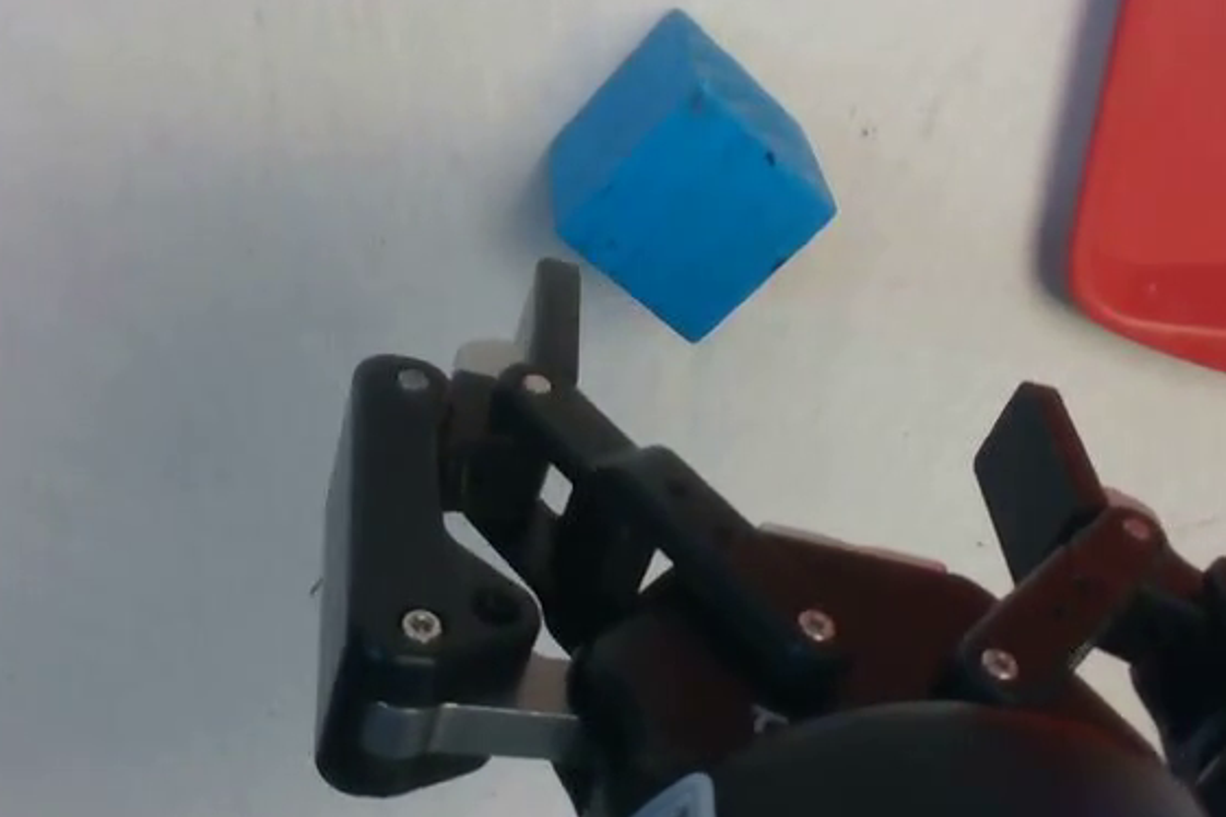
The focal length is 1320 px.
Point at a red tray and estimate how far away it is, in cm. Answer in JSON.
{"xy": [1192, 180], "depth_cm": 37.2}
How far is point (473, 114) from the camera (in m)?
0.36
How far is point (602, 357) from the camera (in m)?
0.41
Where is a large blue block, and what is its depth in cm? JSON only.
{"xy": [689, 173], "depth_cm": 31.7}
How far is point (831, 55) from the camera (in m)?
0.35
